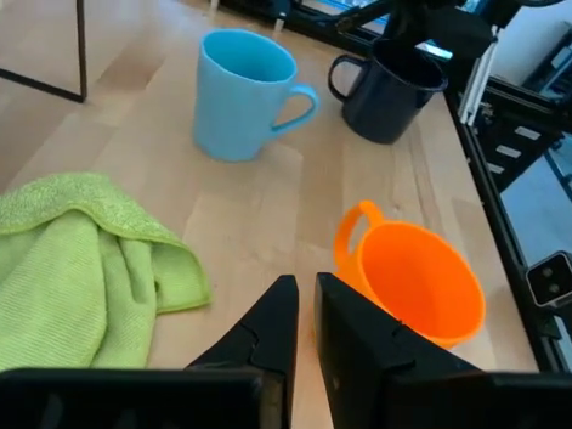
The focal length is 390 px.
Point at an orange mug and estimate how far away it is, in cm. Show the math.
Position in the image: (407, 271)
Opposite edges: (339, 227), (483, 320)
Apparent size = √((483 - 339)² + (320 - 227)²) = 171 px
Real size ≈ 12.1 cm
Depth = focal length × real size / apparent size = 390 × 12.1 / 171 = 27.6 cm
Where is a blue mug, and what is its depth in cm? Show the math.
Position in the image: (234, 50)
Opposite edges: (253, 157), (261, 35)
Apparent size = √((261 - 253)² + (157 - 35)²) = 122 px
Real size ≈ 11.5 cm
Depth = focal length × real size / apparent size = 390 × 11.5 / 122 = 36.8 cm
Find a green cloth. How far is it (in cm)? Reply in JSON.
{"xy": [29, 280], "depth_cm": 23.6}
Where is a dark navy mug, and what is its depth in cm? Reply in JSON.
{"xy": [385, 96], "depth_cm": 45.5}
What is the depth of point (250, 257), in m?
0.326
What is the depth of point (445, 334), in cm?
25.0
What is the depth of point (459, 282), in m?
0.260
